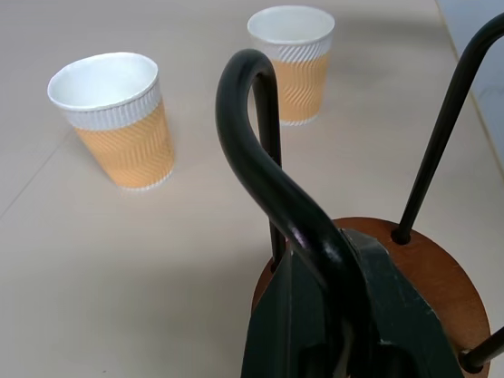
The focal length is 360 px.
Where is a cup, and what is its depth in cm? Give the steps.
Position in the image: (107, 94)
Edge pixels: (86, 144), (159, 88)
Apparent span = sqrt((159 - 86)**2 + (144 - 88)**2) = 92 px
True span ~ 6.6 cm
Depth = focal length * true span / apparent span = 360 * 6.6 / 92 = 25.8 cm
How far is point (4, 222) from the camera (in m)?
0.28
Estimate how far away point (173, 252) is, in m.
0.25
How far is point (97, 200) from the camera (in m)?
0.29
